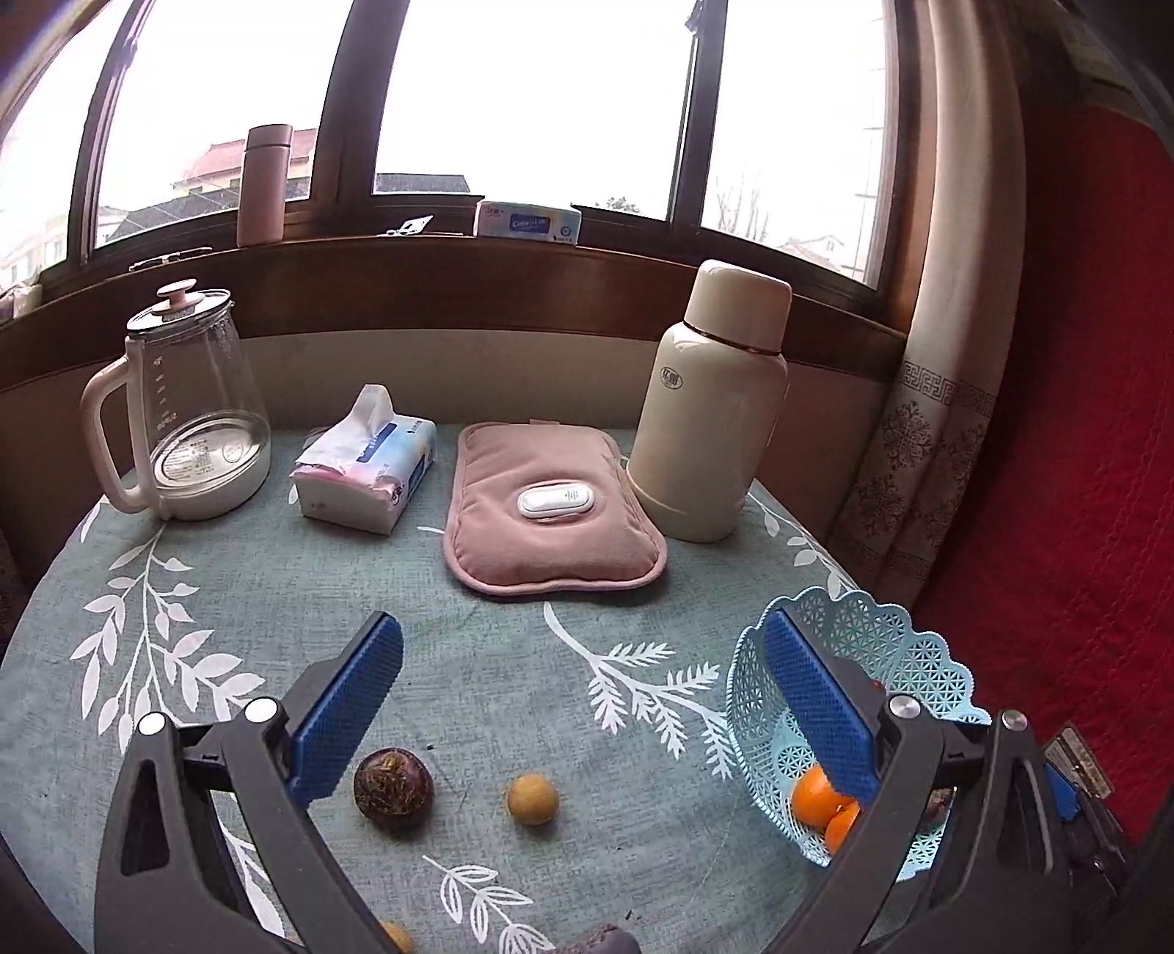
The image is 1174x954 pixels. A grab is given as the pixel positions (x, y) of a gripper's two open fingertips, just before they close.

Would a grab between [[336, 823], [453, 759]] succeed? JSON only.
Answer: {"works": true}

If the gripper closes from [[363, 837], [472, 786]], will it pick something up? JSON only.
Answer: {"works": false, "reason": "slips"}

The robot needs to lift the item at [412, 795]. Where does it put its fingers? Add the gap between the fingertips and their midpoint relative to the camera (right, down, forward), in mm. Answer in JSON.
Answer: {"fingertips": [[341, 815], [445, 762]], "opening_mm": 66, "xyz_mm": [-96, 155, 176]}

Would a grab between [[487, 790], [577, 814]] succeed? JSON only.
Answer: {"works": true}

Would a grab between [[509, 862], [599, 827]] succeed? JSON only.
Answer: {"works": false, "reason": "misses"}

